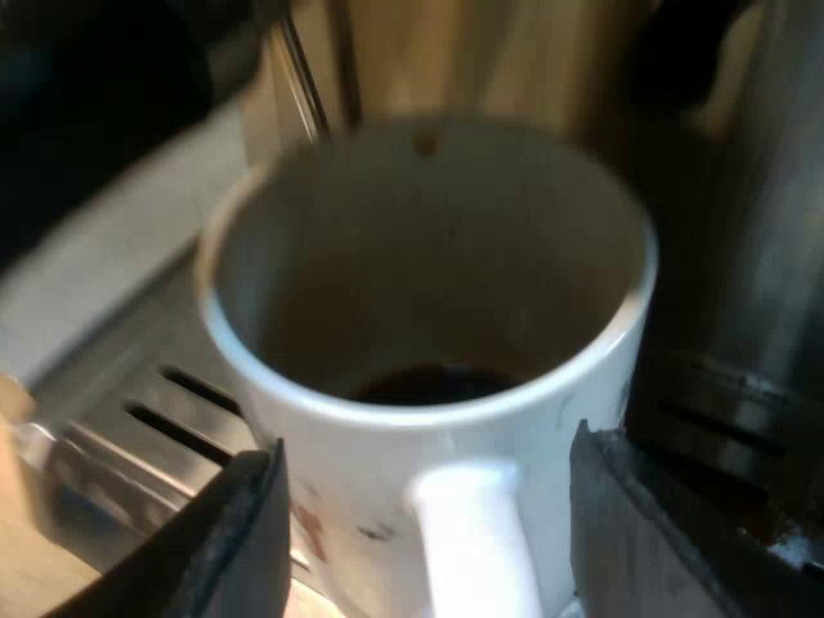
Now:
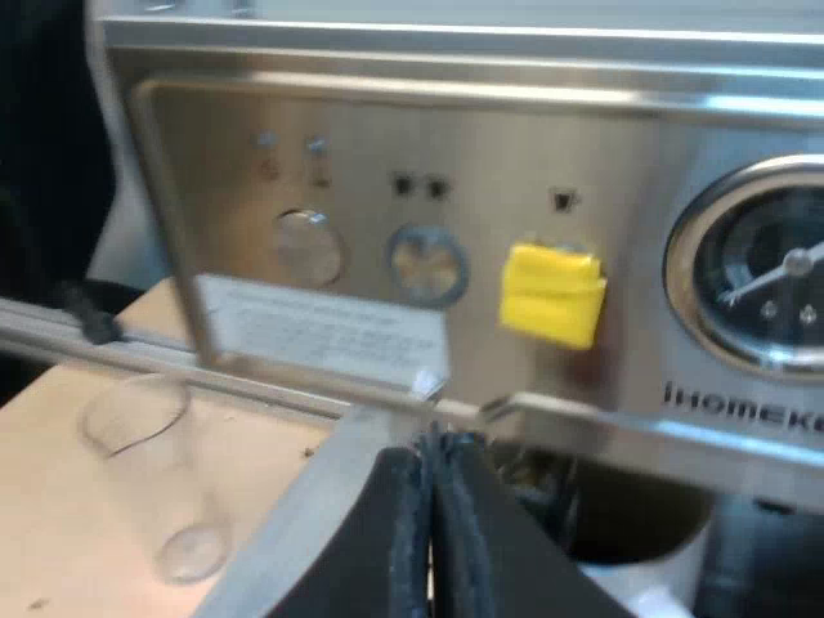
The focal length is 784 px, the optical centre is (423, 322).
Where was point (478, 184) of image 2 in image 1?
out of view
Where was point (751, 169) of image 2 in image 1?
out of view
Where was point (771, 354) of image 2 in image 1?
out of view
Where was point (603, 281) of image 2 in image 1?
out of view
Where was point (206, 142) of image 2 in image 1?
out of view
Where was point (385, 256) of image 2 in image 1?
out of view
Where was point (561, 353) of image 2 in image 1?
out of view
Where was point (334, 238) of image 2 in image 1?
out of view
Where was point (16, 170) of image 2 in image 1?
out of view
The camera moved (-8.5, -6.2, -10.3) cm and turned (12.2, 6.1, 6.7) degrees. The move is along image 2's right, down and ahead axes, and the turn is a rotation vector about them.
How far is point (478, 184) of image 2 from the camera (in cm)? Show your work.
Same point in image 1: out of view, so can't triangulate
Depth by eye ≈ 16.4 cm
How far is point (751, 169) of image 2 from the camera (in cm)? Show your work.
Same point in image 1: out of view, so can't triangulate
Depth by eye ≈ 14.1 cm
